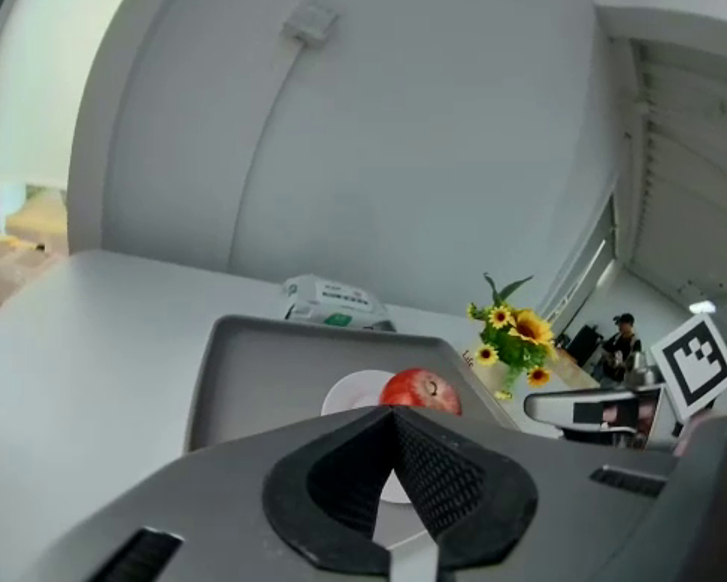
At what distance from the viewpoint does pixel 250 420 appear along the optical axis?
175 mm

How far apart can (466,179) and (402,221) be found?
0.242 m

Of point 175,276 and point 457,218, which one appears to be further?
point 457,218

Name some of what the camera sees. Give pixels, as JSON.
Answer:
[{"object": "apple", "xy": [421, 391]}]

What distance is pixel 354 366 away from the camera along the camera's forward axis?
0.289 meters

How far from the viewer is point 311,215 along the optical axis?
0.490 metres

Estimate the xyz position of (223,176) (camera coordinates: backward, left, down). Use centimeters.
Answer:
(-37.7, 27.0, -21.8)

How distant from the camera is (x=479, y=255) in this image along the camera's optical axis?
31.35 inches

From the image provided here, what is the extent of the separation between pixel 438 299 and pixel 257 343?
2.299 ft

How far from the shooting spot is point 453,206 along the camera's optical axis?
0.623 metres

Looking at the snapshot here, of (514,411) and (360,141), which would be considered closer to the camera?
(514,411)

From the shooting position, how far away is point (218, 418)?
162 millimetres

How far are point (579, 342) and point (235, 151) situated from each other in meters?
4.792

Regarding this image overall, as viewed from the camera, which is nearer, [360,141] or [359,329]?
[359,329]

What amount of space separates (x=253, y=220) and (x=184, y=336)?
0.946ft

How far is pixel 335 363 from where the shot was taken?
0.281m

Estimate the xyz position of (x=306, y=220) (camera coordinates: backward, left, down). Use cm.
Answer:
(-49.1, 12.7, -15.8)

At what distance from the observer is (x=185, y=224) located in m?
0.385
